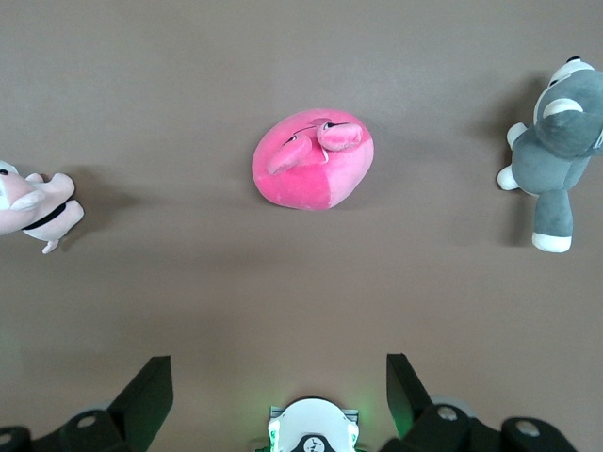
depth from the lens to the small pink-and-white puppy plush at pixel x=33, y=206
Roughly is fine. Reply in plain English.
0.54 m.
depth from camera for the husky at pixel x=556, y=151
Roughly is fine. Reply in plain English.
Its depth is about 0.51 m.
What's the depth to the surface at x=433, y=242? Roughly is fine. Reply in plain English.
0.66 m or so.
